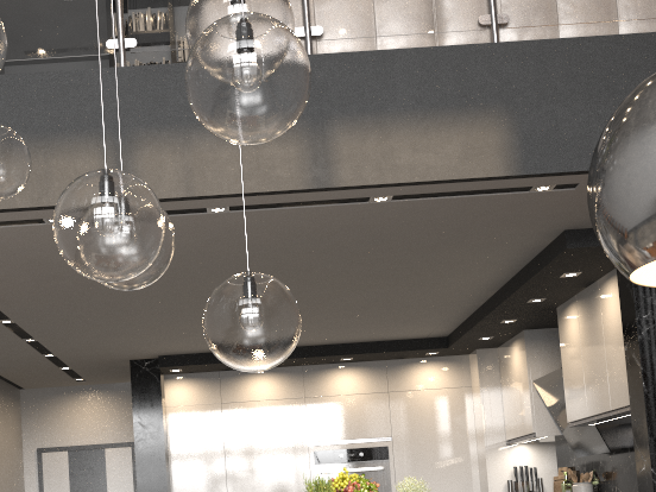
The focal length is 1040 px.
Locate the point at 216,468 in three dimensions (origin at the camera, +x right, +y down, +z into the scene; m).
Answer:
(-0.96, 1.93, 8.87)

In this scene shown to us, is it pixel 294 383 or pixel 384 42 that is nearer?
pixel 384 42

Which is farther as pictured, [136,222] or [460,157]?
[460,157]

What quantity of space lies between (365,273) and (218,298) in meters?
3.90

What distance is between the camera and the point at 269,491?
886cm

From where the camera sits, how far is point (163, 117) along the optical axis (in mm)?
4639

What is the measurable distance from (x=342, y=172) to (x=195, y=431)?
4.87m

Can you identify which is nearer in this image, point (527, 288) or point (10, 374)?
point (527, 288)

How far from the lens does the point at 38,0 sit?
15.8ft

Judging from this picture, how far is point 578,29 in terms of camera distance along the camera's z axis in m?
5.00

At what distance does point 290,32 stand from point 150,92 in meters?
2.78

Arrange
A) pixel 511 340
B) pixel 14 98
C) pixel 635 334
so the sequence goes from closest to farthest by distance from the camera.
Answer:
pixel 14 98 → pixel 635 334 → pixel 511 340

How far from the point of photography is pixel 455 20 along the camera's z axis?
4931 mm

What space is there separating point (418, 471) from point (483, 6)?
16.5 feet

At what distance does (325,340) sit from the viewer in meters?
8.56

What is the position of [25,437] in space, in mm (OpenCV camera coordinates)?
(-2957, 1853, 9862)

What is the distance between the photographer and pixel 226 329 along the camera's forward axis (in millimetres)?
2389

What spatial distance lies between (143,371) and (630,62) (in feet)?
16.9

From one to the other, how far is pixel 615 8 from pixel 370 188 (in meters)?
1.38

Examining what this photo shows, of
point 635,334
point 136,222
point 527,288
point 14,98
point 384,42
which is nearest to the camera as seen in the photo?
point 136,222

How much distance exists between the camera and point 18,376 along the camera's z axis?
29.9 feet

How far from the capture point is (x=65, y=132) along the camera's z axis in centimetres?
459

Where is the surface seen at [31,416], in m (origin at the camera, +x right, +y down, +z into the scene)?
(-2.90, 1.65, 9.91)
